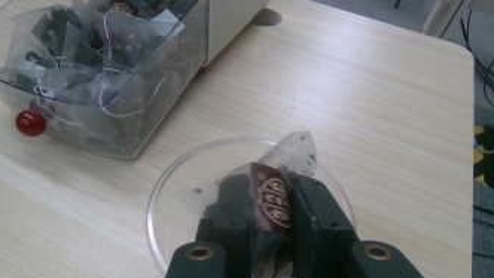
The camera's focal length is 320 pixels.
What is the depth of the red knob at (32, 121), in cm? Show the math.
Actual size ≈ 1.6 cm
Edge pixels: (21, 133), (39, 115)
Apparent size = √((39 − 21)² + (133 − 115)²) = 25 px
Depth = focal length × actual size / apparent size = 320 × 1.6 / 25 = 20.5 cm
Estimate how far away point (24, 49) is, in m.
0.24
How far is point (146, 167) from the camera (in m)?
0.24
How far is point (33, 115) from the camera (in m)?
0.21
